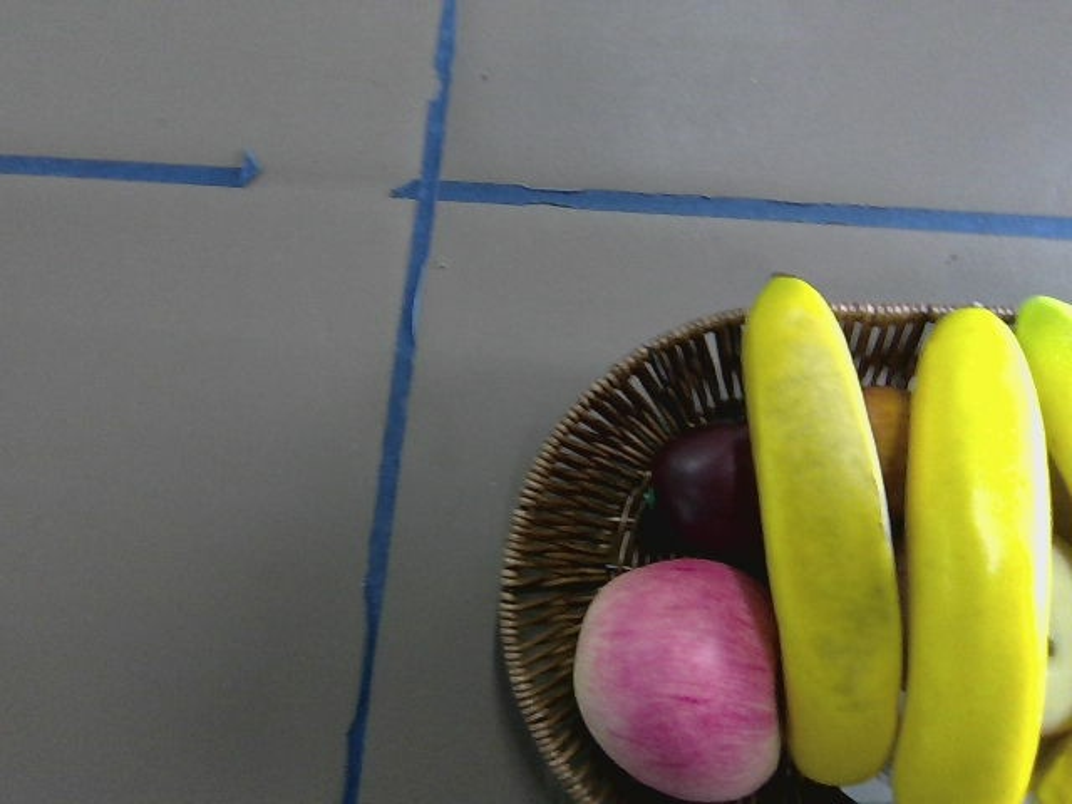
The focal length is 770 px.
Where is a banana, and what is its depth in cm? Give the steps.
Location: (813, 443)
Opposite edges: (764, 536), (888, 521)
Span in the image = √((888 − 764)² + (536 − 521)²) = 125 px
Physical span ≈ 3.9 cm
Distance = focal length × physical span / span in the image = 770 × 3.9 / 125 = 24.0 cm
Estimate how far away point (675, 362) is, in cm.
31.8
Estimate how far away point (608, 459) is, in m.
0.332
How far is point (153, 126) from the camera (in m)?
0.393
